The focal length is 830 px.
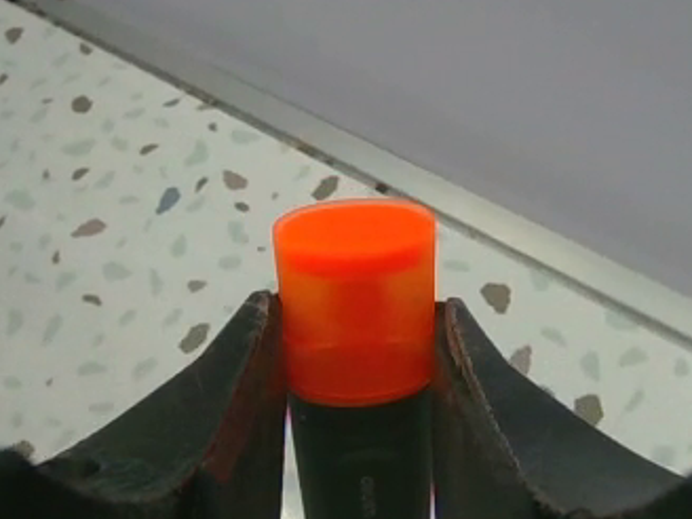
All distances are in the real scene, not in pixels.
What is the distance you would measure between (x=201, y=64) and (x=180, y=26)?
3.5cm

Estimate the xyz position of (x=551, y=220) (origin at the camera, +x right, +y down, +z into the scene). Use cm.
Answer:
(11.8, -2.3, 47.2)

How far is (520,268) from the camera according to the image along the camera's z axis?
451 millimetres

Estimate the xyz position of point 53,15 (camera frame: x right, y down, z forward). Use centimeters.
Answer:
(-24.3, -20.3, 68.5)

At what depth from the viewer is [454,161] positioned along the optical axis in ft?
1.640

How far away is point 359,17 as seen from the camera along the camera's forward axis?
1.472ft

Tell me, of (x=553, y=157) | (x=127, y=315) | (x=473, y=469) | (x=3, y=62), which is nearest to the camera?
(x=473, y=469)

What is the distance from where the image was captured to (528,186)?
46.9 cm

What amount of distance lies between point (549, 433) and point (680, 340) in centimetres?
36.5

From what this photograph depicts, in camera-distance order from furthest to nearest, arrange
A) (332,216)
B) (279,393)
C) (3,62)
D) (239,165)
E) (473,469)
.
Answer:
(3,62), (239,165), (332,216), (279,393), (473,469)

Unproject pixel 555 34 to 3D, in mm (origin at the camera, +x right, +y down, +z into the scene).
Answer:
(93, -100, 362)

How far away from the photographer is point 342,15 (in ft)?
1.503

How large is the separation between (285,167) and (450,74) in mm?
134

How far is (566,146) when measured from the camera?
42.0 centimetres

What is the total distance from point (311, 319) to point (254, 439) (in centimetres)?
4.2

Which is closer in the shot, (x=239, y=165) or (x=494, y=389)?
(x=494, y=389)

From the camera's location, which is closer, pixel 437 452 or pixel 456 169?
pixel 437 452

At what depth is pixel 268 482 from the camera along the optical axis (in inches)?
4.14

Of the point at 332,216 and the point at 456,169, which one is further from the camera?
the point at 456,169

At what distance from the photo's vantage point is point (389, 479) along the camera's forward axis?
0.137 metres

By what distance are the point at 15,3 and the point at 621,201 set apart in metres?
0.552

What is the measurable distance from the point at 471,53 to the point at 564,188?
0.309ft

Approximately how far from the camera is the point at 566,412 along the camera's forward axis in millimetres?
91
